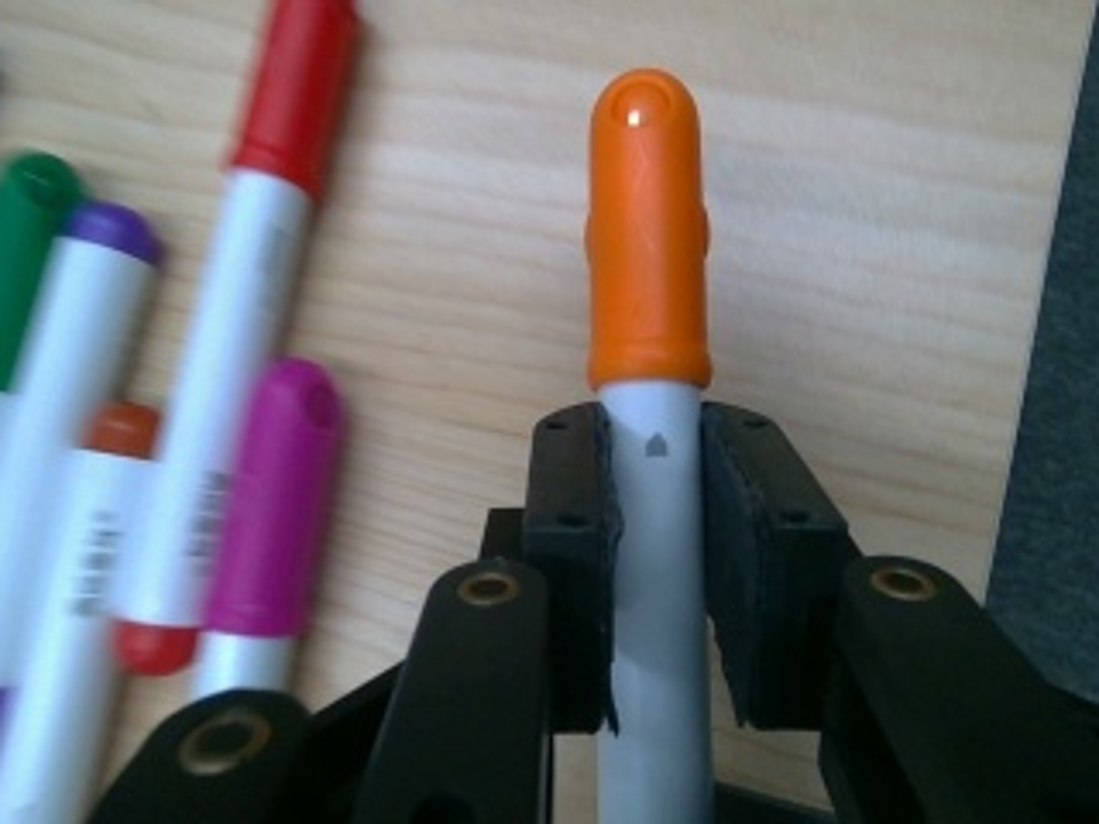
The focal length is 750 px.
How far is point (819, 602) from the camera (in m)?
0.074
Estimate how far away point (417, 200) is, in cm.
15.0
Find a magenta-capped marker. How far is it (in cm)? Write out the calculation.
Pixel: (279, 496)
Endpoints: (226, 522), (320, 541)
Size in the image = √((320 − 226)² + (541 − 522)²) = 96 px
Actual size ≈ 1.6 cm
Distance = focal length × actual size ÷ size in the image = 750 × 1.6 ÷ 96 = 12.5 cm
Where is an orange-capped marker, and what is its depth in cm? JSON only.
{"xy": [643, 218], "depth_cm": 9.4}
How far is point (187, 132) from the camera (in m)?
0.157
